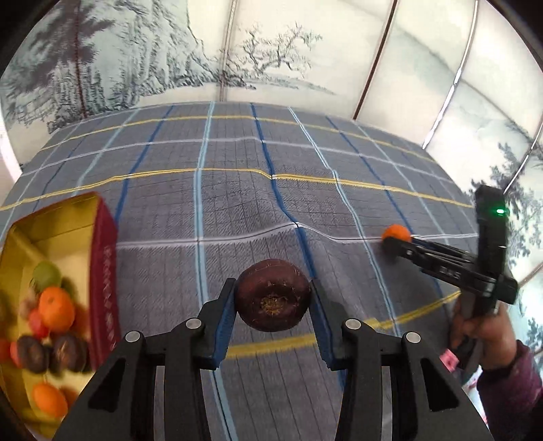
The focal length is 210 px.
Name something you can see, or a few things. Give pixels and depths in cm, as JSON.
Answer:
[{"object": "dark brown round fruit", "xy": [273, 300], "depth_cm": 9.7}, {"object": "red box", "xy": [101, 271], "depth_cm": 12.8}]

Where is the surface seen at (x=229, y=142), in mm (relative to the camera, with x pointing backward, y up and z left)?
(-331, 149, 73)

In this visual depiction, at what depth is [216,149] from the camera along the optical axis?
1.023 ft

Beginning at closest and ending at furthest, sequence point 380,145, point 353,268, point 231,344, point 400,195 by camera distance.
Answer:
point 231,344
point 353,268
point 400,195
point 380,145

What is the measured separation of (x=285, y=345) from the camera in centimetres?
15.5

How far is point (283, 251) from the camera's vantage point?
0.21m

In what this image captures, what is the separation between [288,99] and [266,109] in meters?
0.20

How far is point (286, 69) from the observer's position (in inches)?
20.26

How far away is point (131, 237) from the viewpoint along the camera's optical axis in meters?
0.19

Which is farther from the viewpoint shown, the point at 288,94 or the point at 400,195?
the point at 288,94

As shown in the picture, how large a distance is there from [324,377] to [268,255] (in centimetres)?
12.8

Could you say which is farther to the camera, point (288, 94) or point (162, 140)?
point (288, 94)

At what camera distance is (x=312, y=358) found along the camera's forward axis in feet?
0.49

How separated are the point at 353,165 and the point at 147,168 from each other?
0.35 metres

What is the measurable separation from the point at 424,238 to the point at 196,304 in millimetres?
337

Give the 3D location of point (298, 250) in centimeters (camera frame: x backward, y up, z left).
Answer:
(-20.1, -2.0, -2.6)

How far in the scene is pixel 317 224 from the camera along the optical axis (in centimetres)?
24.5

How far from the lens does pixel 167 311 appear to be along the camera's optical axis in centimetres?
15.3
